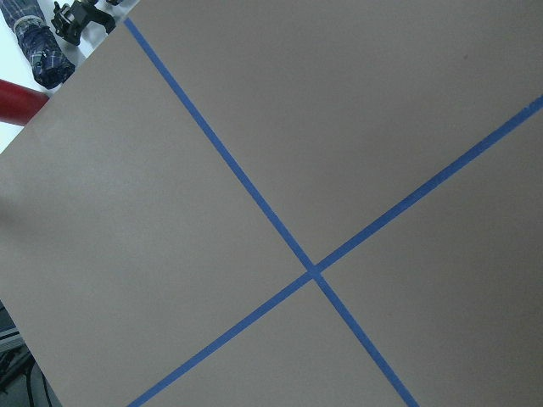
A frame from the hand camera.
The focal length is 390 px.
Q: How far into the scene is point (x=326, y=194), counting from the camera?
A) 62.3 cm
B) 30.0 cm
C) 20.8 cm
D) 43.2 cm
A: D) 43.2 cm
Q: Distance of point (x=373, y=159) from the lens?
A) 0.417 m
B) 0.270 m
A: A) 0.417 m
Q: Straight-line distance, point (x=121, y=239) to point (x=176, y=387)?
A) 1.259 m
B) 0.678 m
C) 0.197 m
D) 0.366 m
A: C) 0.197 m
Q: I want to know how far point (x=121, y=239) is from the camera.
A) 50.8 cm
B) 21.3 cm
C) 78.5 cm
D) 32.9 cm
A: A) 50.8 cm
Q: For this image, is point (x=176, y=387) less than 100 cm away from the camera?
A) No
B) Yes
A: B) Yes
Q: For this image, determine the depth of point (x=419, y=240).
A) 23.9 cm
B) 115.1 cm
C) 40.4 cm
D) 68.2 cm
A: C) 40.4 cm
